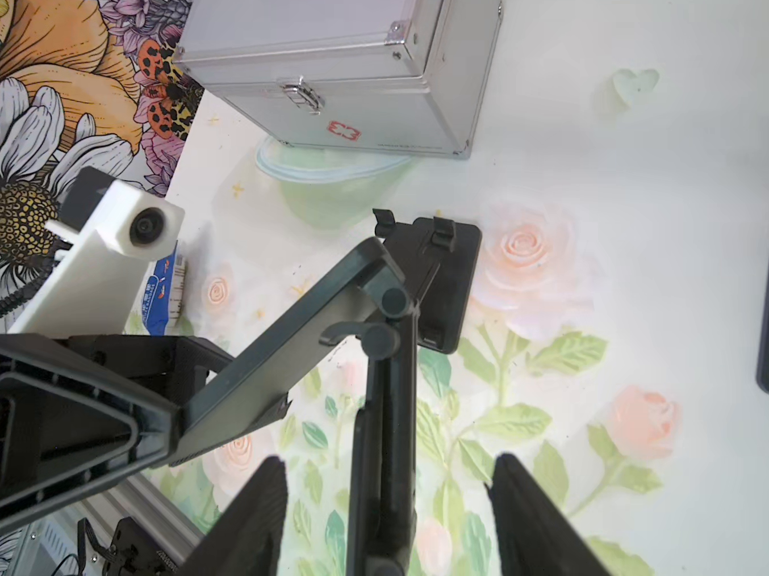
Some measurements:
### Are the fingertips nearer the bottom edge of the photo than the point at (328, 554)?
no

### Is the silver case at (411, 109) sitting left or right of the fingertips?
right

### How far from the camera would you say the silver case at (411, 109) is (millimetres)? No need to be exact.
318 millimeters

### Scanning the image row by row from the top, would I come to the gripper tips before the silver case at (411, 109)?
no

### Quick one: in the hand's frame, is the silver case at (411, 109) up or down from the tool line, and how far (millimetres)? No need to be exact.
44 millimeters up

